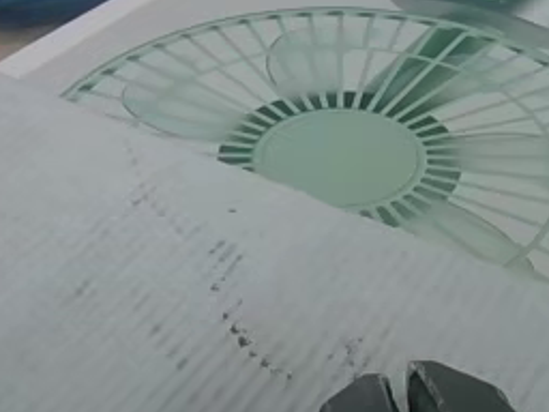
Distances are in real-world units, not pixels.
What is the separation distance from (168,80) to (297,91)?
0.026m

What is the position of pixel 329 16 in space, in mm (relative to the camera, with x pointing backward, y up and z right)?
(-196, 41, 12)

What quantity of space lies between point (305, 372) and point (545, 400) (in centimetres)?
3.2

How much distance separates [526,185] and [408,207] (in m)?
0.021

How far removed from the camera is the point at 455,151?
0.154 meters

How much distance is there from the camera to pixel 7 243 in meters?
0.140

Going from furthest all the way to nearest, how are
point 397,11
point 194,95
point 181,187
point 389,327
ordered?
1. point 397,11
2. point 194,95
3. point 181,187
4. point 389,327

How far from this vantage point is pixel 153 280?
132mm

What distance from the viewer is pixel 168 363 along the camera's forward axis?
0.118 m

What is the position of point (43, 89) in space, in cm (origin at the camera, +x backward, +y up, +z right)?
(-17.7, 2.2, -4.5)

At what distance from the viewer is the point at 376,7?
0.198 m

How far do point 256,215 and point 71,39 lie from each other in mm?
75

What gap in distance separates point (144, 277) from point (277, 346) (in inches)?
0.99

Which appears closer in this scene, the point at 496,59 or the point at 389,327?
the point at 389,327

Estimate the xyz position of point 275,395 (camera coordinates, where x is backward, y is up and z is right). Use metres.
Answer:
(-0.112, -0.025, 0.000)

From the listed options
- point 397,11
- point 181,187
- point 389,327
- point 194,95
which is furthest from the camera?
point 397,11

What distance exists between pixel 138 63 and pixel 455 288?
0.292 feet

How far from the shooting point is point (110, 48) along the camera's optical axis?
0.621ft

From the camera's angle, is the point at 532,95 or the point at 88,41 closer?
the point at 532,95

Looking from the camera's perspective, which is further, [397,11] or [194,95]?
[397,11]

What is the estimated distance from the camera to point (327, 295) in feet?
0.417

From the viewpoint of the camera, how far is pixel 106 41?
191 millimetres

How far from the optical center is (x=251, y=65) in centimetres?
18.1
